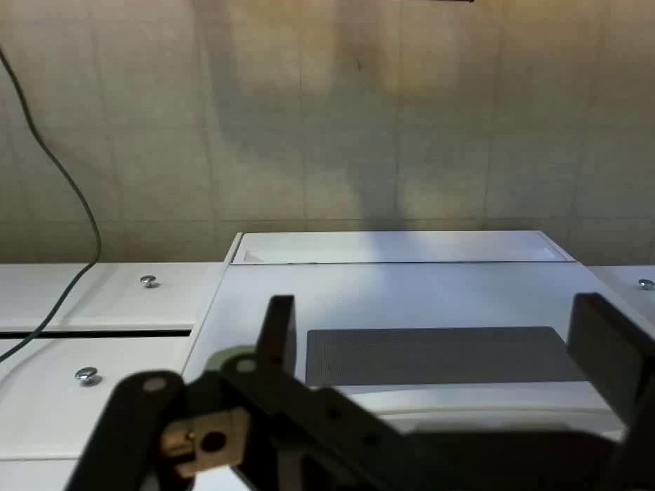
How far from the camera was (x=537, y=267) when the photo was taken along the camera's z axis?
1.07m

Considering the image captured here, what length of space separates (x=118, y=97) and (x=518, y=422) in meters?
1.12

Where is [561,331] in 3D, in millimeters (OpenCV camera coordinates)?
(378, 139, 819)

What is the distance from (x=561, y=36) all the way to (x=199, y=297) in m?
0.99

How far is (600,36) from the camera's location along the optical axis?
1.16 metres

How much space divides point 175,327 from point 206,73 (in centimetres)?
61.6

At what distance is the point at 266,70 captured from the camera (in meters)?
1.21

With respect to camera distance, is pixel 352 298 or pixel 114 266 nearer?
pixel 352 298

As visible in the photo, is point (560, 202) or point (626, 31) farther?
point (560, 202)

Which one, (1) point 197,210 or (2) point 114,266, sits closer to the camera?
(2) point 114,266

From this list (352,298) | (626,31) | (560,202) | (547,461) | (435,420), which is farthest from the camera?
(560,202)

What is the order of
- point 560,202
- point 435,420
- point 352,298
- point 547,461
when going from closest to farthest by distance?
point 547,461 < point 435,420 < point 352,298 < point 560,202

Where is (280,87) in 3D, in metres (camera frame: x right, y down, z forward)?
(-0.109, -0.374, 1.218)

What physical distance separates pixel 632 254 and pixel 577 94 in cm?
46.2

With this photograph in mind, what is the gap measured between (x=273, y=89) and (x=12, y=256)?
2.676 feet

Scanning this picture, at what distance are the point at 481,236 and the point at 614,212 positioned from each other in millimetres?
372

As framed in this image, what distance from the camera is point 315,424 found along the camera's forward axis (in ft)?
0.29

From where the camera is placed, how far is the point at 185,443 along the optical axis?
110 mm

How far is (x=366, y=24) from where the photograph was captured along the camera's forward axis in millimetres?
1167

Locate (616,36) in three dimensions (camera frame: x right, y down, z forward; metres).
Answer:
(0.659, -0.479, 1.161)

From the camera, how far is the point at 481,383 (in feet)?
2.27

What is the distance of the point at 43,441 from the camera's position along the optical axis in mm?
673

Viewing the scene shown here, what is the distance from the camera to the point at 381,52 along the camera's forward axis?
1.19 m
